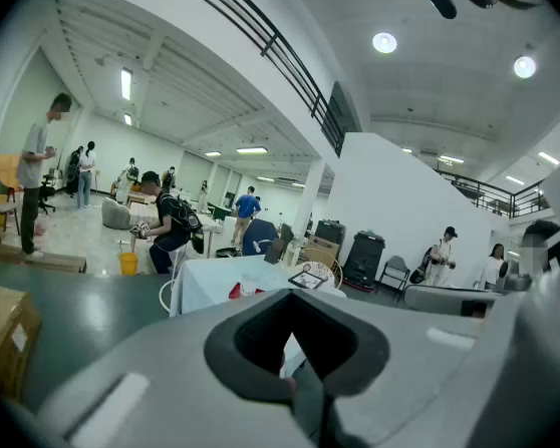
Measured point to point, point 326,172 and the red tray at pixel 234,290 are 13.4 ft apart.
Along the camera's viewing axis, the red tray at pixel 234,290 is 1.8 ft out.
A string stretched from point 370,140 to point 298,283 would measure 13.1 ft.
The straight-line distance between point 278,168 and point 382,248 is 13.8 ft.
Between point 408,138 and point 370,87, the nearer to the camera turns out to be point 370,87.
Between point 298,283 and point 326,172, the object deeper in the scene is point 326,172.
